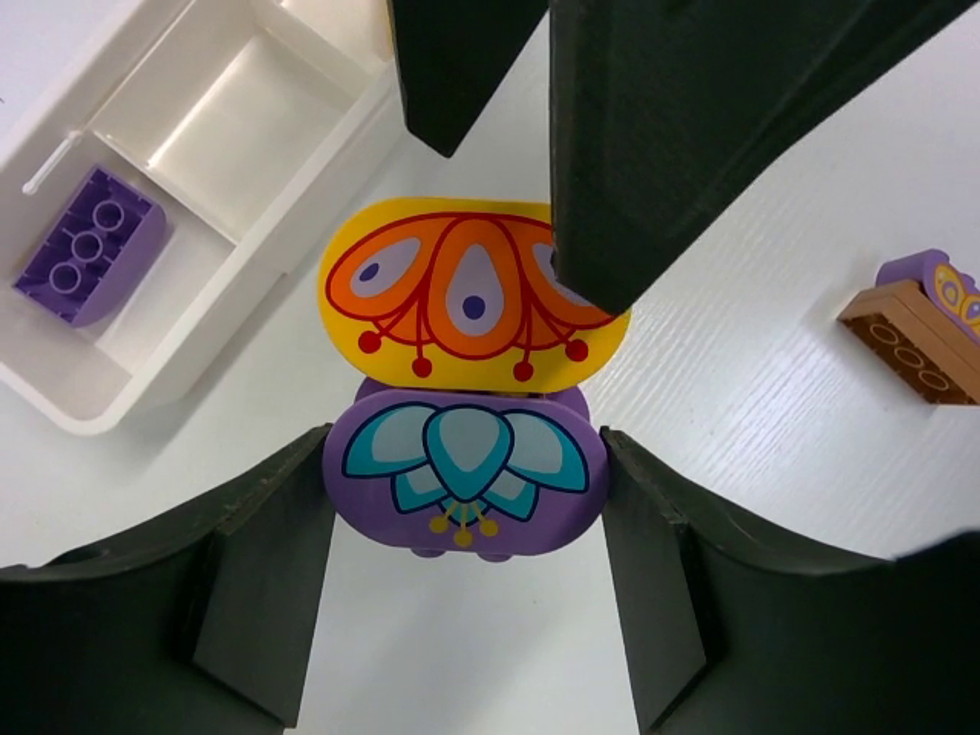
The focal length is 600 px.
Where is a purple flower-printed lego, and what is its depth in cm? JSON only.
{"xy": [434, 473], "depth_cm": 13.0}
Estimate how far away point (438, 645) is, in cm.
27.8
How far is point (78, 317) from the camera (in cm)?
25.1
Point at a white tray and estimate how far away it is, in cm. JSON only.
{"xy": [250, 114], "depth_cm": 27.8}
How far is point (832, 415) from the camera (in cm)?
28.8
